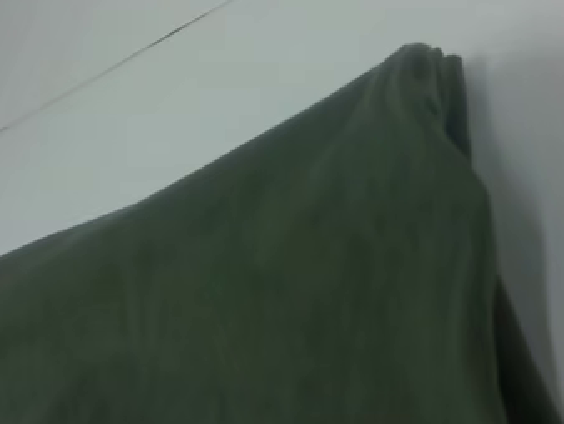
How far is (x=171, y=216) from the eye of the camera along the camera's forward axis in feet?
1.187

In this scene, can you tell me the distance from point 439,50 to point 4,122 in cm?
23.9

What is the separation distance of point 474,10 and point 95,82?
186 millimetres

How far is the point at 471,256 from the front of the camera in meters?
0.271

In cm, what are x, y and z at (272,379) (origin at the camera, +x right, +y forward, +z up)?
(-0.3, 29.2, -4.9)

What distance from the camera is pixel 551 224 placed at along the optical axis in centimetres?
26.6

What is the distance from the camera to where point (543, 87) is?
291 mm

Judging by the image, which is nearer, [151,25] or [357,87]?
[357,87]

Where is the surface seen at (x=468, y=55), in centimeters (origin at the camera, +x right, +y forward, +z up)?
(5.6, 31.4, 4.7)

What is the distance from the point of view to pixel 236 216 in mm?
339

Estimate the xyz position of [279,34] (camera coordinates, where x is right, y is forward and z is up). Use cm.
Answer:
(-0.1, 37.8, 6.6)

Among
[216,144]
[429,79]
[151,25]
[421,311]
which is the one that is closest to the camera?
[421,311]

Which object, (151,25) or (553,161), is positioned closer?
(553,161)

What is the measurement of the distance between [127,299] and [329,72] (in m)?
0.105

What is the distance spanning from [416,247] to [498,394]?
0.171 feet

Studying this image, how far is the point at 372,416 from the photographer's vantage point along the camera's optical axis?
26.5 cm

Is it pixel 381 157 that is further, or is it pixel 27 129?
pixel 27 129

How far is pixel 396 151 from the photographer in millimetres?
308

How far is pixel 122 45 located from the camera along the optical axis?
1.462 feet

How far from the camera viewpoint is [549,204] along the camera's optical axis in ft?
0.884

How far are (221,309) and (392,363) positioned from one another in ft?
0.230

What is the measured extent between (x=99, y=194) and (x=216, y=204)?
0.227 feet

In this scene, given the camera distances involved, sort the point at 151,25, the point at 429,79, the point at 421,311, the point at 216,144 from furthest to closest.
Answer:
1. the point at 151,25
2. the point at 216,144
3. the point at 429,79
4. the point at 421,311
